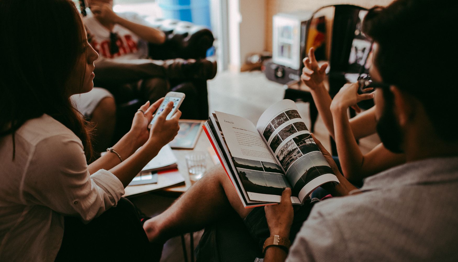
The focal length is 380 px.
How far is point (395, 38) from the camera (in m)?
0.537
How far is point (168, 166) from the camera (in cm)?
109.0
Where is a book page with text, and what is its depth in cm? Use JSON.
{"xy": [252, 159], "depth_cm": 79.1}
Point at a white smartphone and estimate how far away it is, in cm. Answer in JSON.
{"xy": [166, 100], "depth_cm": 112.2}
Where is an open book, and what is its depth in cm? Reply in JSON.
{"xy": [269, 154], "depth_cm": 84.4}
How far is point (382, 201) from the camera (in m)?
0.523
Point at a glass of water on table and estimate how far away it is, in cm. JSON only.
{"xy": [196, 164], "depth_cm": 109.7}
